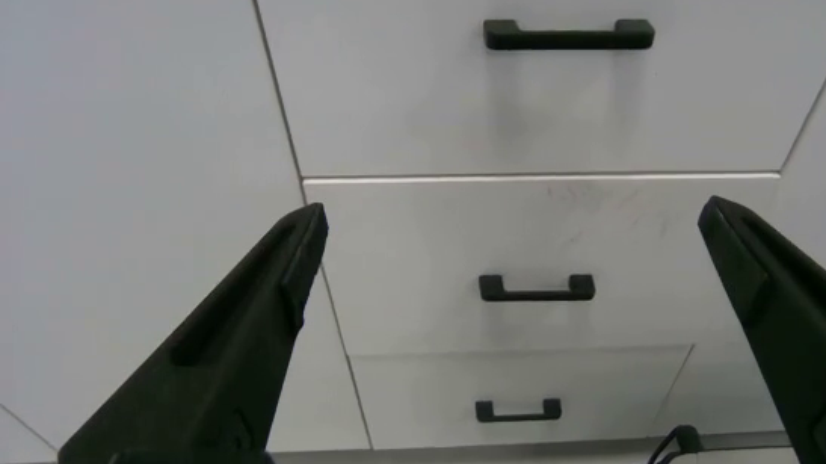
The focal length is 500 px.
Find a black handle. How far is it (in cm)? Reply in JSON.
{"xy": [631, 35], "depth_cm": 28.4}
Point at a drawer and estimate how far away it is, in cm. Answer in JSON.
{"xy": [420, 390], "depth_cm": 51.9}
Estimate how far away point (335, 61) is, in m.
0.293
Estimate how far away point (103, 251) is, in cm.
36.6
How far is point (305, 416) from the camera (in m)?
0.533
